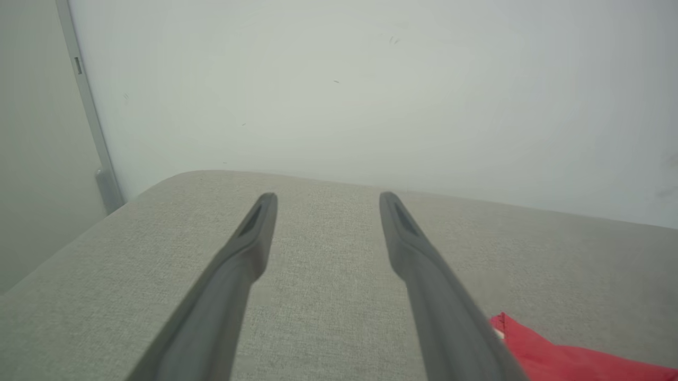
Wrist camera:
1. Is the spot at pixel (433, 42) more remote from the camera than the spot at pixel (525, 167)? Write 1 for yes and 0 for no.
0
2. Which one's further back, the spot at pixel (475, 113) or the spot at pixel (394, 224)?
spot at pixel (475, 113)
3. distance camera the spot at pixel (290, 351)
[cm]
20
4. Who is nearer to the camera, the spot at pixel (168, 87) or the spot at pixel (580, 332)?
spot at pixel (580, 332)
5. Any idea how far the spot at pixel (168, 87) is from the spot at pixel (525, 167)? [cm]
87
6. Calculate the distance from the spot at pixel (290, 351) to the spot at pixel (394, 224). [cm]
18
